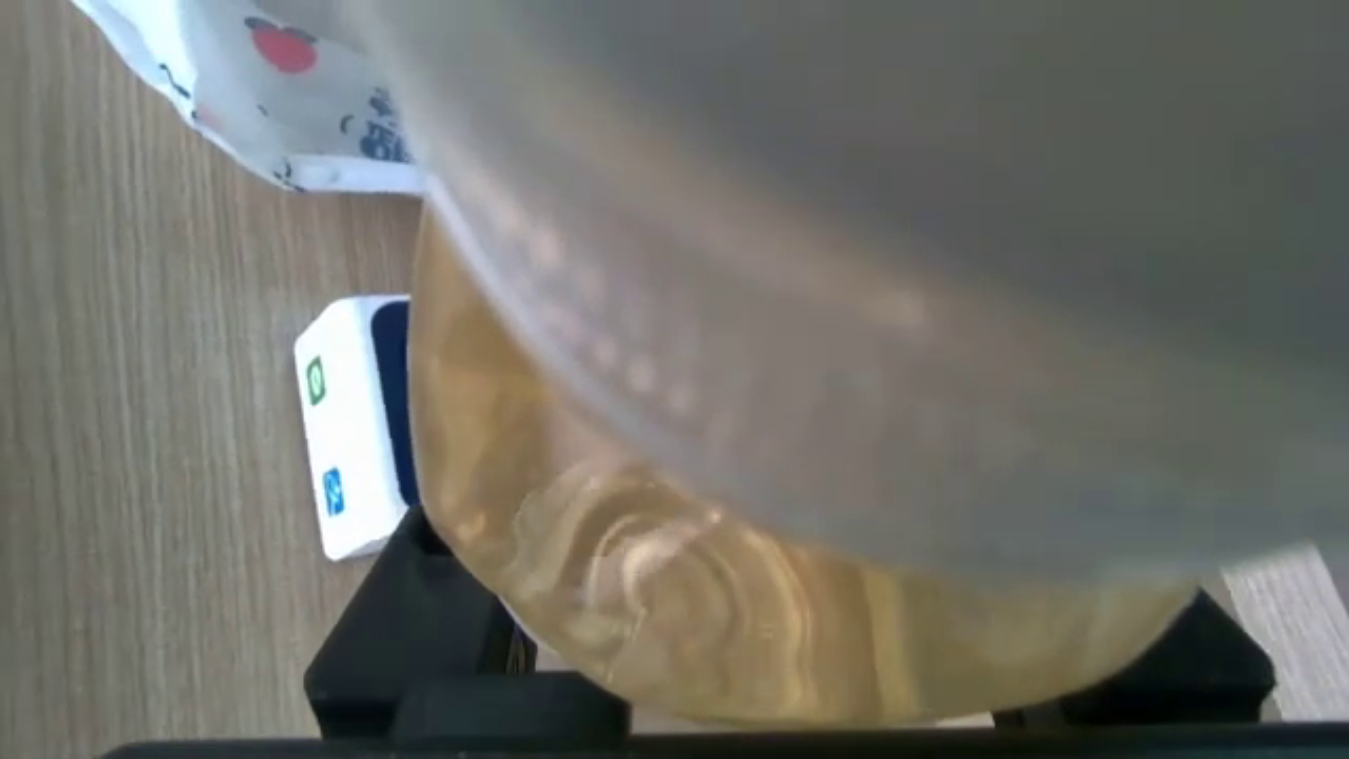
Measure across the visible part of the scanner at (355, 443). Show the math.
True span ≈ 9.7 cm
Edges: (349, 298), (361, 555)
Span in the image = sqrt((361 - 349)^2 + (555 - 298)^2) = 257 px
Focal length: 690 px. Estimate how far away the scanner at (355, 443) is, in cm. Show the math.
Distance = focal length * true span / span in the image = 690 * 9.7 / 257 = 26.0 cm
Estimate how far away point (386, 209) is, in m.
0.347
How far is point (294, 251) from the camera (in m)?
0.311
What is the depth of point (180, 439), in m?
0.261
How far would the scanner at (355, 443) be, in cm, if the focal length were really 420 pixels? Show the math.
Distance = focal length * true span / span in the image = 420 * 9.7 / 257 = 15.9 cm
